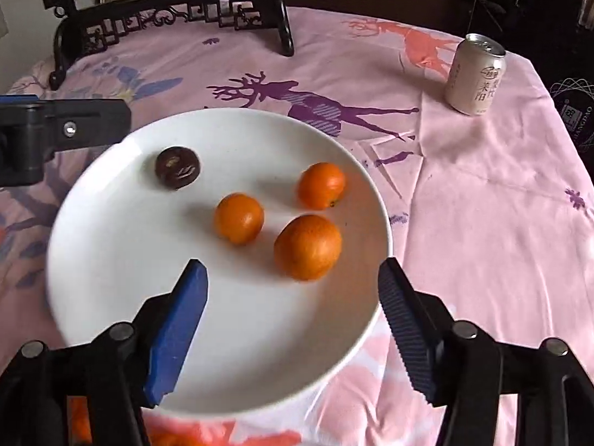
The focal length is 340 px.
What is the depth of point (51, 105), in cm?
9.5
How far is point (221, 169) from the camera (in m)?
0.289
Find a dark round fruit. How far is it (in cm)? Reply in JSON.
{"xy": [178, 166], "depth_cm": 26.7}
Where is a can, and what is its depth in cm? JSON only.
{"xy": [477, 75], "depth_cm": 32.8}
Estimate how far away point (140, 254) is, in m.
0.234
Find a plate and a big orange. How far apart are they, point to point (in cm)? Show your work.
Plate: at (126, 260), depth ≈ 23.0 cm
Big orange: at (308, 246), depth ≈ 20.5 cm
Difference in the image plane ≈ 14.0 cm
Depth difference = 23.0 - 20.5 = 2.5 cm
Total distance = sqrt(difference in the image plane^2 + depth difference^2) = sqrt(14.0^2 + 2.5^2) = 14.2 cm
